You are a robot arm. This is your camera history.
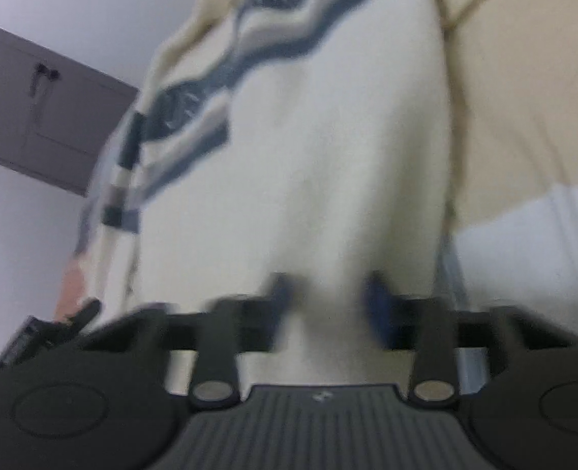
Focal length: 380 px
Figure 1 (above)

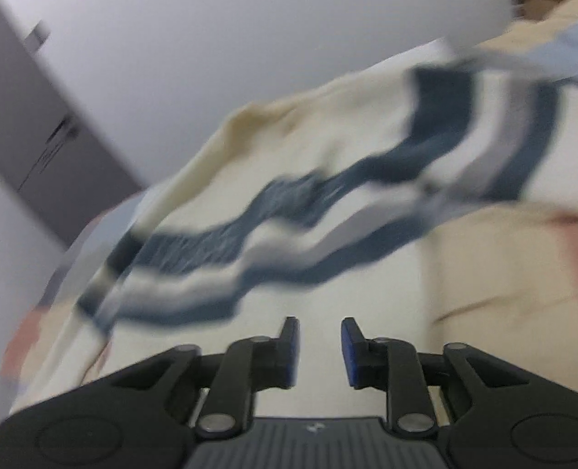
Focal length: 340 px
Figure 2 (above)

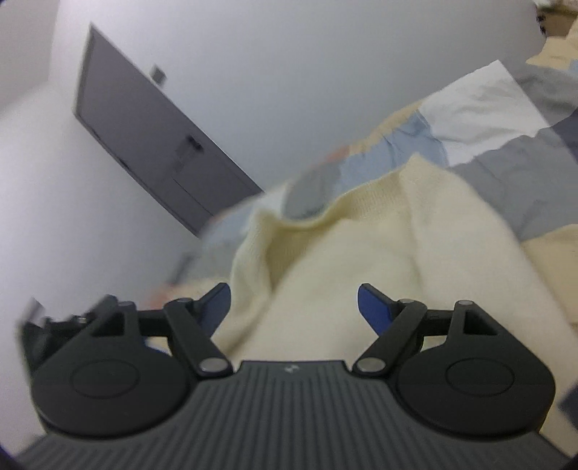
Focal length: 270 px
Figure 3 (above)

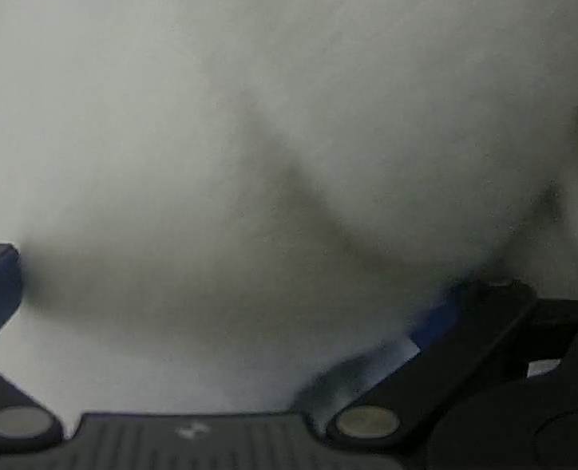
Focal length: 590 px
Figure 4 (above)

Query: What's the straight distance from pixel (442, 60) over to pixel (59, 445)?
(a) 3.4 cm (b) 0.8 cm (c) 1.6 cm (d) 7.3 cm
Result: (d)
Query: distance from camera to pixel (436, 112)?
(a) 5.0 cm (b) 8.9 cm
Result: (b)
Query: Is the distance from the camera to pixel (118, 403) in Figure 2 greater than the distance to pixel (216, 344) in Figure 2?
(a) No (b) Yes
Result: (a)
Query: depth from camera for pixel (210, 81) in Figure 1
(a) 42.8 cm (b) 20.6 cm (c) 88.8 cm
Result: (a)
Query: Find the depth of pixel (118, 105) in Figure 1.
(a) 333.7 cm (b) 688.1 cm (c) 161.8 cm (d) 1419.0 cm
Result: (c)
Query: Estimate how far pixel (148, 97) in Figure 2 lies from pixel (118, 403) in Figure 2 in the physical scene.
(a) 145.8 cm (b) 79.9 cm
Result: (a)
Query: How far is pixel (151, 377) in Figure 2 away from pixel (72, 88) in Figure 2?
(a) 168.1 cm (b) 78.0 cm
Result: (a)
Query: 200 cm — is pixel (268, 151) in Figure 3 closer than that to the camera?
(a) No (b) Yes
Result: (b)
